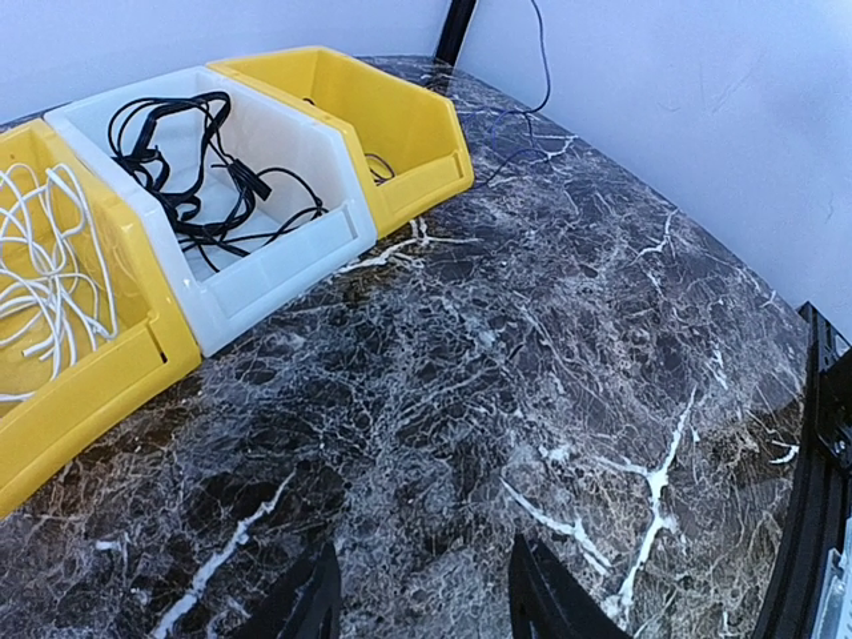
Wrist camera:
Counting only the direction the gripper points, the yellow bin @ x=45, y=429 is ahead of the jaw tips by 0.036 meters.
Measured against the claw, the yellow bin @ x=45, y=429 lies left.
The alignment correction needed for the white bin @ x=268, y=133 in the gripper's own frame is 0.091 meters to the left and 0.089 meters up.
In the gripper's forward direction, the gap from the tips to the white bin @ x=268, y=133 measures 0.207 meters.
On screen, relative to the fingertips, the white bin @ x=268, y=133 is higher.
